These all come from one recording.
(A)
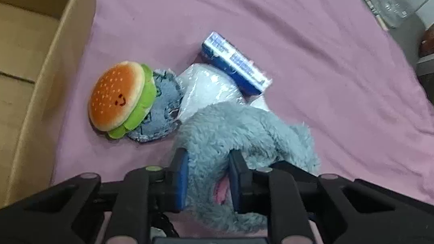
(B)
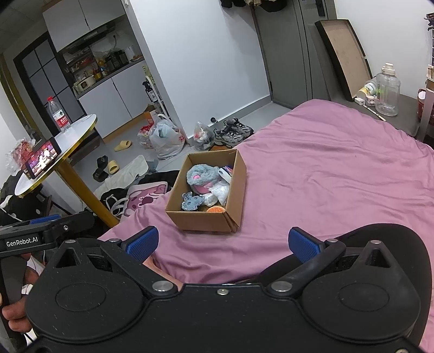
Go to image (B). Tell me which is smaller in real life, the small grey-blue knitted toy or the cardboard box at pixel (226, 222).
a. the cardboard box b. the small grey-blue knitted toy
b
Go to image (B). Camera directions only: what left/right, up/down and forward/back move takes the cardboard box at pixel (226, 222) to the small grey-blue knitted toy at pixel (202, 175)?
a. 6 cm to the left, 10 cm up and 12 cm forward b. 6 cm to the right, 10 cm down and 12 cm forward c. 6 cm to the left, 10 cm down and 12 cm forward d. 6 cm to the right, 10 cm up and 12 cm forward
a
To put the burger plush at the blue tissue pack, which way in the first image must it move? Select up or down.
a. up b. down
a
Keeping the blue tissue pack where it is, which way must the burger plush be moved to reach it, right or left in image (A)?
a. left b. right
b
